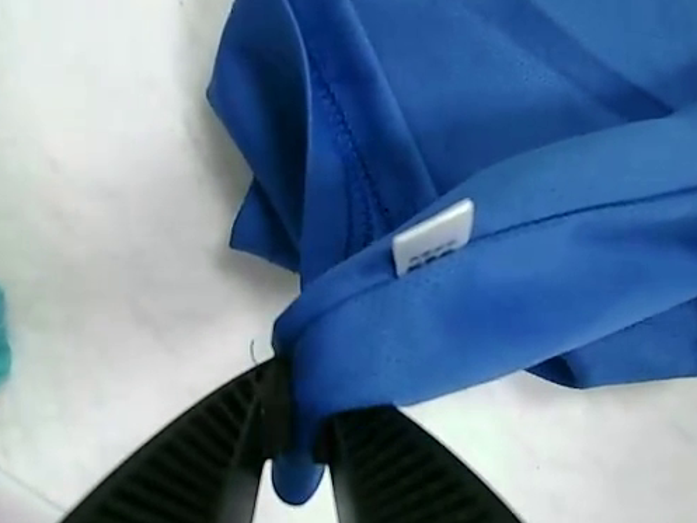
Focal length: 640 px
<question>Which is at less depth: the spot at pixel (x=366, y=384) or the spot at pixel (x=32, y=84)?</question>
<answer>The spot at pixel (x=366, y=384)</answer>
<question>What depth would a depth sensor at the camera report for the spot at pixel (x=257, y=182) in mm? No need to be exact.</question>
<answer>164 millimeters</answer>
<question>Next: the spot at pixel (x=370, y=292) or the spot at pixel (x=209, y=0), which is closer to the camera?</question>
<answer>The spot at pixel (x=370, y=292)</answer>
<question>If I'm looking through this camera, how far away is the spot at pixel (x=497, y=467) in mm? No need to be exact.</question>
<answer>186 millimeters</answer>
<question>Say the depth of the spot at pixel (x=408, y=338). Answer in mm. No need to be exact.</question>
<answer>124 millimeters</answer>
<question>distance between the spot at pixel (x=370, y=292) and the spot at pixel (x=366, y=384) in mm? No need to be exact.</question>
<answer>18 millimeters</answer>
